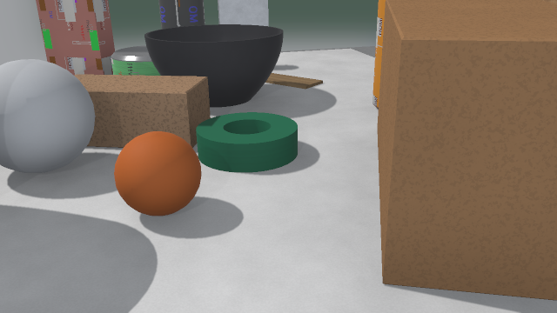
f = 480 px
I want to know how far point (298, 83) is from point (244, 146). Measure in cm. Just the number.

23.0

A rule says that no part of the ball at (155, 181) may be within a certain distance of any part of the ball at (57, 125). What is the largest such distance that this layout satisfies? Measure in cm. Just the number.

5.1

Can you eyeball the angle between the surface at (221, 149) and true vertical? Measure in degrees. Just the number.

0

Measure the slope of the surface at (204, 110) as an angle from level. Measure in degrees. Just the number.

90

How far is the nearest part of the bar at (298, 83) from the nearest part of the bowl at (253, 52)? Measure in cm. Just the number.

3.5

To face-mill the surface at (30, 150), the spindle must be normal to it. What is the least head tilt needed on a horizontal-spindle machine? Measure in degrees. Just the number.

17

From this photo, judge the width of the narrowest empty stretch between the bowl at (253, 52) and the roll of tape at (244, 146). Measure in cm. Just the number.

6.3

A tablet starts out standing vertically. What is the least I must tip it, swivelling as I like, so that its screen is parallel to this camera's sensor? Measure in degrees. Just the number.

22

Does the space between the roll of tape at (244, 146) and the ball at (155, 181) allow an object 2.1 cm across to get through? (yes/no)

yes

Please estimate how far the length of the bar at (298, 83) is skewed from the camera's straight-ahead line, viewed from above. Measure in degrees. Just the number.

52

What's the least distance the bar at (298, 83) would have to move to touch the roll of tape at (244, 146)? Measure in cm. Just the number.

15.4

